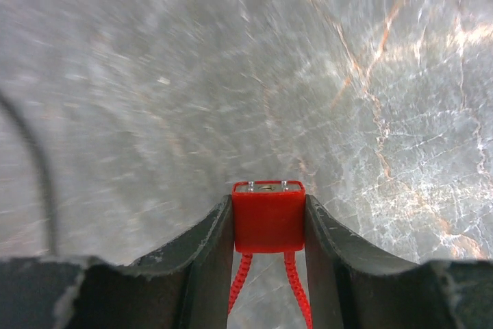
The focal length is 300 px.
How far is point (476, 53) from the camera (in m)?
0.165
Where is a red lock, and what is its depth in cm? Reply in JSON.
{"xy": [268, 200], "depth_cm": 12.9}
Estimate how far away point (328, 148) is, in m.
0.185
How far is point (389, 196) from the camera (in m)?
0.183
